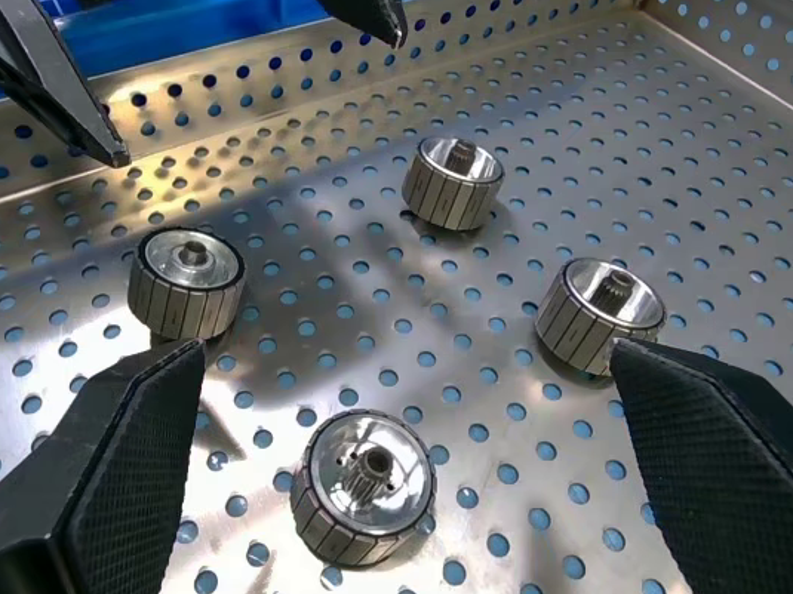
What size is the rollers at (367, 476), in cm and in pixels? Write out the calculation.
True size: about 4.2 cm
Edges: (309, 549), (408, 427)
Apparent size = sqrt((408 - 309)^2 + (549 - 427)^2) = 157 px
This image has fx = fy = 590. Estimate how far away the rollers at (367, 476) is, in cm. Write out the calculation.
Depth = focal length * true size / apparent size = 590 * 4.2 / 157 = 15.8 cm
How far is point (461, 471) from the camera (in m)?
0.176
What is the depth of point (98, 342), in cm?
19.6
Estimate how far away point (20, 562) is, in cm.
5.5
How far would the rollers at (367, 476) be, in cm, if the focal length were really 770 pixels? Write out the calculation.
Depth = focal length * true size / apparent size = 770 * 4.2 / 157 = 20.6 cm
